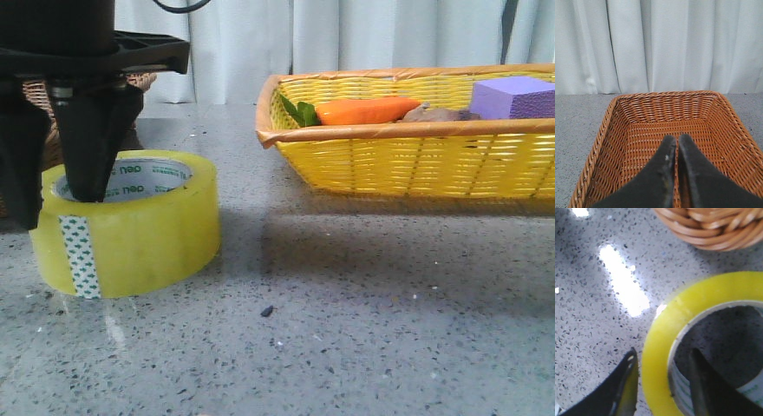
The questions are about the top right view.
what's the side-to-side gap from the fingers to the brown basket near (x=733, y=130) It's 103 mm right.
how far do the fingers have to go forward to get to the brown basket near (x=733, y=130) I'd say 237 mm.
